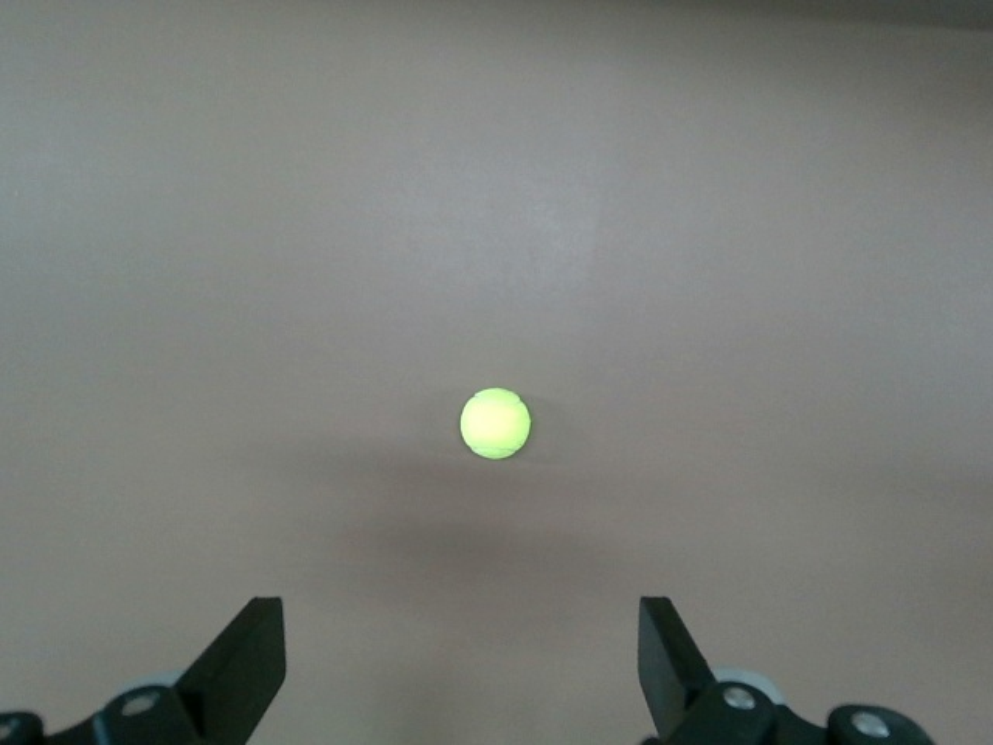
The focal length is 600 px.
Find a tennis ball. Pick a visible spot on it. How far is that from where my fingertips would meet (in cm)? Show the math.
Where the fingertips would meet: pixel (463, 606), depth ≈ 16.4 cm
Tennis ball: pixel (494, 422), depth ≈ 54.9 cm
Forward = object depth - fingertip depth = 54.9 - 16.4 = 38.5 cm
Right of the fingertips ≈ 0.4 cm
Down from the fingertips ≈ -2.3 cm
Distance = √(forward² + right² + down²) = √(38.5² + 0.4² + (-2.3)²) = 38.6 cm
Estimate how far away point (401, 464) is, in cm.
60.6
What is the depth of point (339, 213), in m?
0.584
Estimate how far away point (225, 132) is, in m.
0.579
